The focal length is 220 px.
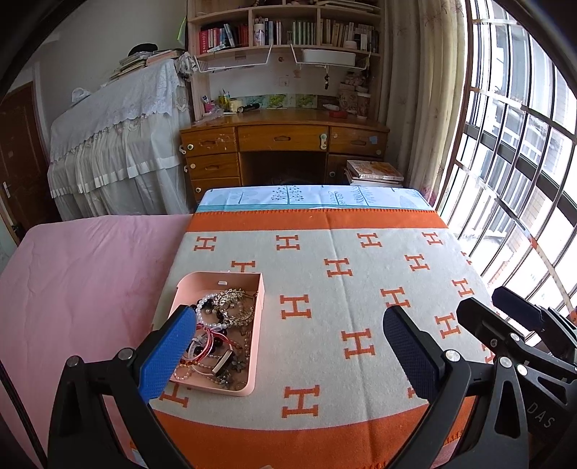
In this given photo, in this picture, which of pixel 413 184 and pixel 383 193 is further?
pixel 413 184

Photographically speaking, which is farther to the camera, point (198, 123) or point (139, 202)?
point (139, 202)

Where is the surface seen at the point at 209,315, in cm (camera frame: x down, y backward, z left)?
(11.1, -32.3, 12.3)

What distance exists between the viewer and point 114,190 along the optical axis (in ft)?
3.705

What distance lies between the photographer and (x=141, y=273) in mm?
542

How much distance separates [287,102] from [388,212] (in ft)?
4.284

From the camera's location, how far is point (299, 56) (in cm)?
96.6

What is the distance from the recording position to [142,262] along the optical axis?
0.572 metres

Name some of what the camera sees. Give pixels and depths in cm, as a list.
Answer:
- blanket (360, 288): 36.1 cm
- pink tray (261, 288): 32.8 cm
- jewelry (220, 325): 29.3 cm

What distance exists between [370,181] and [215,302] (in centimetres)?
84.9

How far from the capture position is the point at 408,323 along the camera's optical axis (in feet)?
0.285

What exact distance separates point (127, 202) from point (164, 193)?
0.329 metres

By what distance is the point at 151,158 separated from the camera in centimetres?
104.6

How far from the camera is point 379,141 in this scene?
106.0cm

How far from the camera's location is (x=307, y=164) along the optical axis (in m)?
1.355

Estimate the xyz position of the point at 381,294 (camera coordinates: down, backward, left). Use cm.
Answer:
(8.5, -35.0, -16.1)

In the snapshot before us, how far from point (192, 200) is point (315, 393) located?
141.4cm

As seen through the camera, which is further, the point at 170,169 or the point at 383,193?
the point at 170,169
